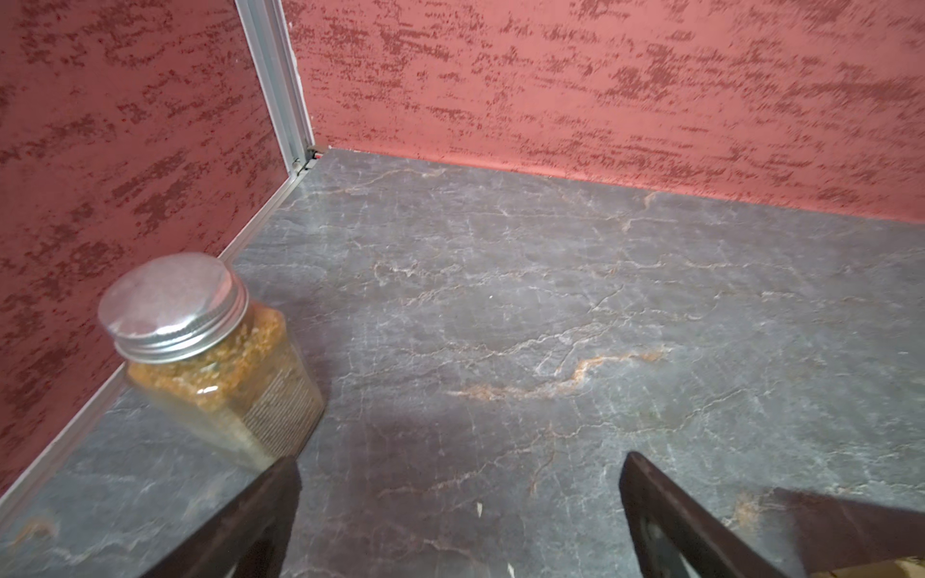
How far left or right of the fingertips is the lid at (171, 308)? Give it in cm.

Left 10.2 cm

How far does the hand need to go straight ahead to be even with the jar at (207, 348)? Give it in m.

About 0.040 m

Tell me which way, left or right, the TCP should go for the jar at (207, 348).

Left

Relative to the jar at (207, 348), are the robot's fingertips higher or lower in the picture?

Lower

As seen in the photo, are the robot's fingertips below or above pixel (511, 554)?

Above

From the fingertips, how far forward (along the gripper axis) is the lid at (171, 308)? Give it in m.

About 0.041 m

